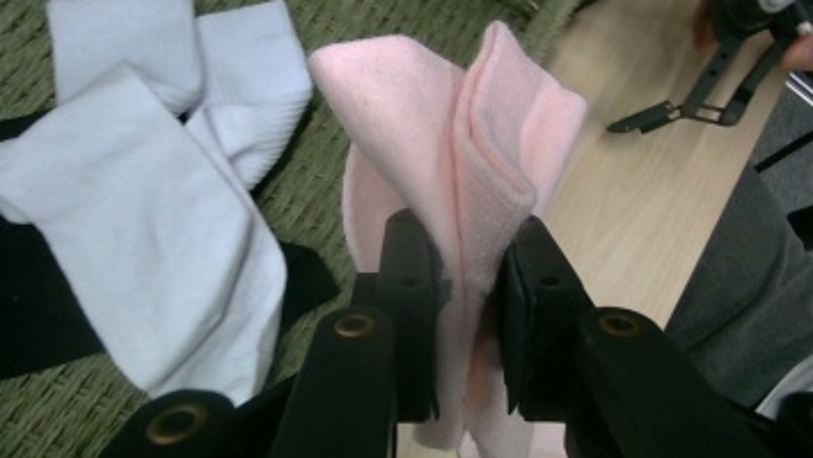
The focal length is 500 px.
Prompt: For someone facing the lens head-on, which arm, left or right, could reach the white sock at 147,220 without crossing their body?
Response: right

Prompt: To centre the black cloth at 10,328 in the frame, would a right or left pan of the camera help?
Response: left

